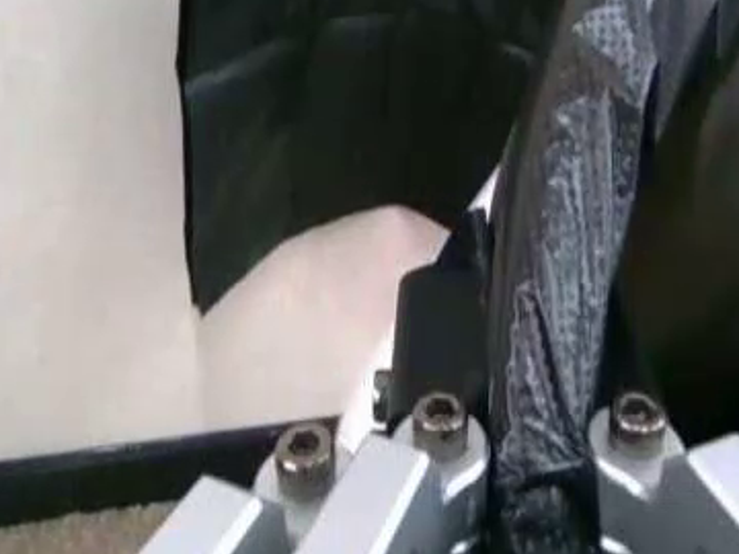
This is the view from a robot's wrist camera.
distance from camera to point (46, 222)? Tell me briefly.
I'd say 43.4 centimetres.

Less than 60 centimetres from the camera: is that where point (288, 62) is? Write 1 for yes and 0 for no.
1

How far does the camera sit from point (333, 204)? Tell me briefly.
That's 46.3 centimetres.

